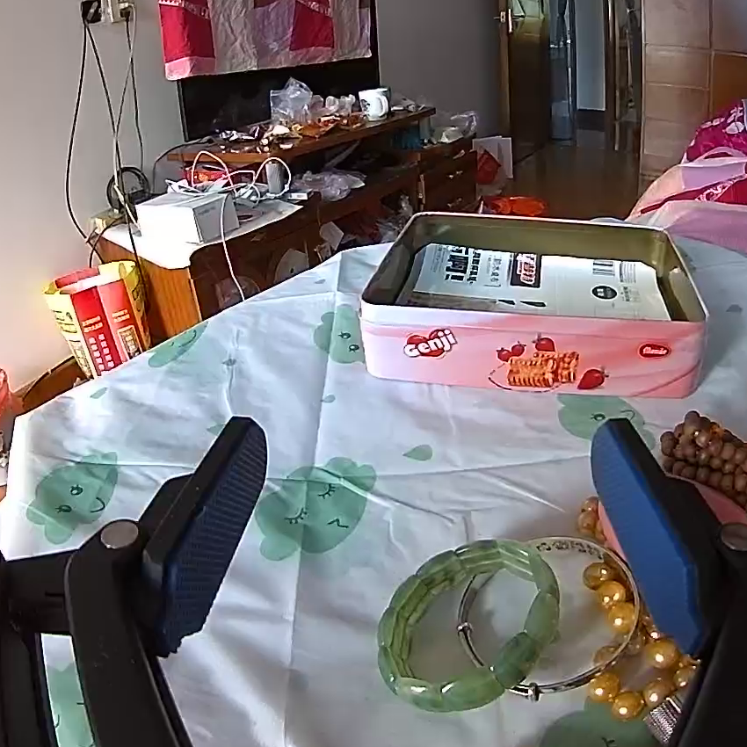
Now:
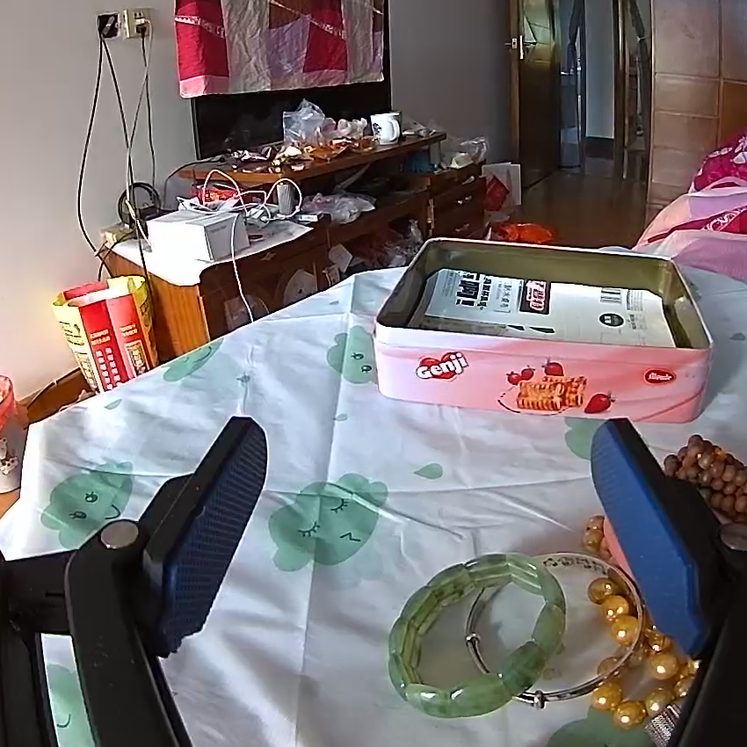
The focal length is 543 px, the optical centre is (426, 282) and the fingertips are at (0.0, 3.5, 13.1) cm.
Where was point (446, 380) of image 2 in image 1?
[435, 357]
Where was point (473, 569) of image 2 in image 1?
[463, 555]
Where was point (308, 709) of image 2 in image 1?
[297, 705]
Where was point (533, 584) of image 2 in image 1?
[526, 571]
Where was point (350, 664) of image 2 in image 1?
[339, 657]
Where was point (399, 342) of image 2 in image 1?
[386, 319]
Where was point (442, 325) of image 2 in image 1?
[431, 301]
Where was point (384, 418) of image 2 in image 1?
[372, 399]
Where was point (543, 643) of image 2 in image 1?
[536, 634]
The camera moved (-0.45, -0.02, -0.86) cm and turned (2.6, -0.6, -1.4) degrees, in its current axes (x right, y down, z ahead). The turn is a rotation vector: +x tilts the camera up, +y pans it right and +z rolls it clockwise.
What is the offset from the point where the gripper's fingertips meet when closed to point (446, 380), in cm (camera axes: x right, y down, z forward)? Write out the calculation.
In image 1: (435, 357)
Lens distortion: small
Without the rotation = (435, 357) rotated by (-2.6, 0.6, 1.4) degrees = (439, 383)
Parallax in x = 439 - 446 = -7 px, too small to triangulate
Depth ≈ 30.4 cm
Right of the camera = (x - centre x) · depth / focal length = (446 - 426) · 30.4 / 543 = 1.1 cm
Down from the camera = (y - centre y) · depth / focal length = (380 - 282) · 30.4 / 543 = 5.5 cm
From the fingertips = (right, down, depth) - fingertips = (1.1, 5.5, 30.4) - (0.0, 3.5, 13.1) = (1.1, 2.0, 17.3) cm
Would closing now pinch that exact spot? no
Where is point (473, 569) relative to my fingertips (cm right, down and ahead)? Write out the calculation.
In image 1: (463, 555)
Lens distortion: too large to triangulate
Depth ≈ 18.1 cm
Right of the camera ≈ 1.7 cm
Down from the camera ≈ 10.6 cm
From the fingertips = (right, down, depth) - fingertips = (1.7, 10.6, 18.1) - (0.0, 3.5, 13.1) = (1.7, 7.1, 5.0) cm
Would closing now pinch that exact spot? no
